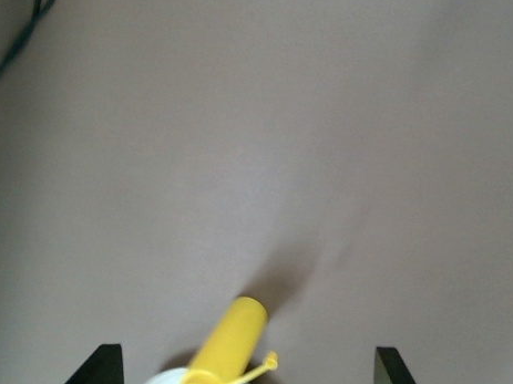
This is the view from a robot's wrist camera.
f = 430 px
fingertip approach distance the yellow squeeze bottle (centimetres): 20.9
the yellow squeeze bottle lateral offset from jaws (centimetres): left 4.6
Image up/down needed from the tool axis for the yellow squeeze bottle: down
